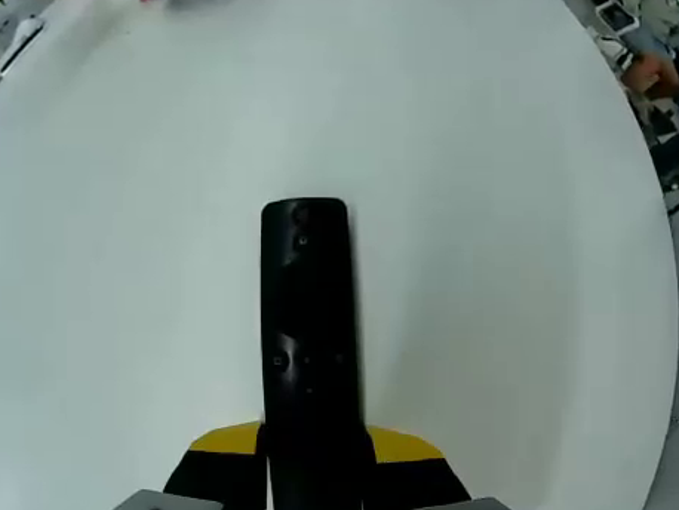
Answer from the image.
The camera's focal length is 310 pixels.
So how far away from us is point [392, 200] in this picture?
0.151m.
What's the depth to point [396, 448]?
0.083m.
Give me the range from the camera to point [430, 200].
0.152m.
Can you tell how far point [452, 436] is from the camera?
0.122m.
